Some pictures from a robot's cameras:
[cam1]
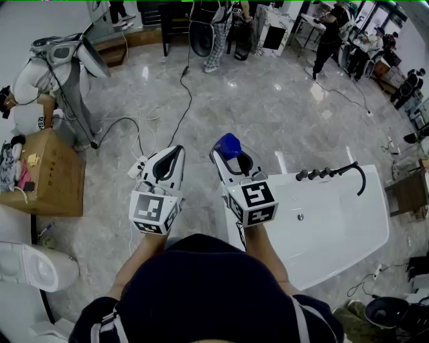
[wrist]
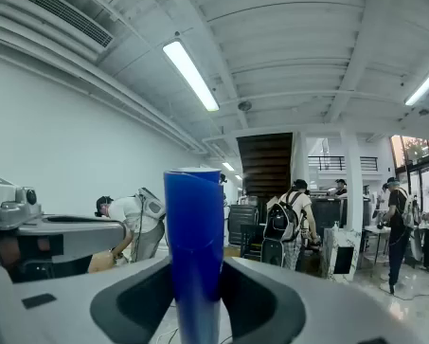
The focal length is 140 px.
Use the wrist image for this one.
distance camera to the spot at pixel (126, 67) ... 1.61 m
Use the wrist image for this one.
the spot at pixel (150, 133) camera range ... 2.77 m
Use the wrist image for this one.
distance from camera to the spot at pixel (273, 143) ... 3.39 m
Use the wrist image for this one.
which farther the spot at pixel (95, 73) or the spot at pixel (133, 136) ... the spot at pixel (133, 136)
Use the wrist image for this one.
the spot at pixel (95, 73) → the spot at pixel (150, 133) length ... 1.60 m
